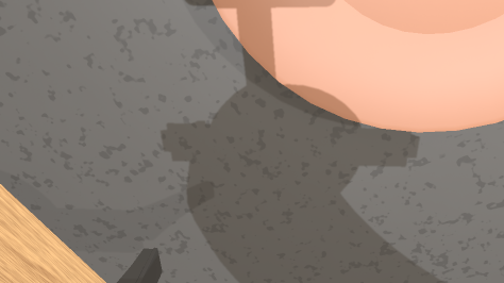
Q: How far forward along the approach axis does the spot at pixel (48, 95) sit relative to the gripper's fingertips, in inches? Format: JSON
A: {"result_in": 4.9}
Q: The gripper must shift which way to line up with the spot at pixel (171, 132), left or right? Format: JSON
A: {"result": "left"}
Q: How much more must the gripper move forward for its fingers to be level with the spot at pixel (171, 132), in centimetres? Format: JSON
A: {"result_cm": 12.6}
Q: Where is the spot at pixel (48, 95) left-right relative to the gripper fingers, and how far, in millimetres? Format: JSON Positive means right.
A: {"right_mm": -162}
